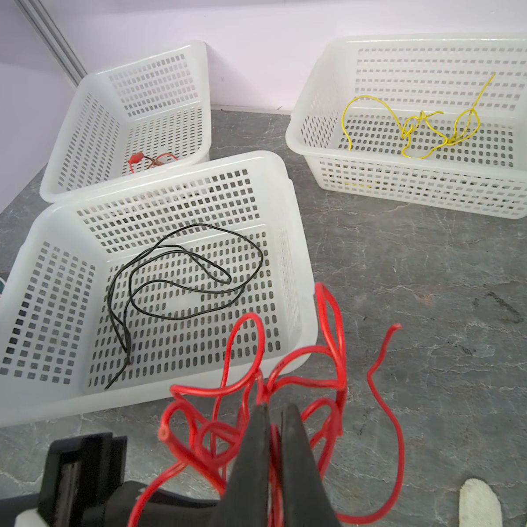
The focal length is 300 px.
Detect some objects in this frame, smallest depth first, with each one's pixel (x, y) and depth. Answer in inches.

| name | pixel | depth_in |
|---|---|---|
| yellow wire | [406, 128] | 19.6 |
| white plastic basket | [155, 106] | 25.8 |

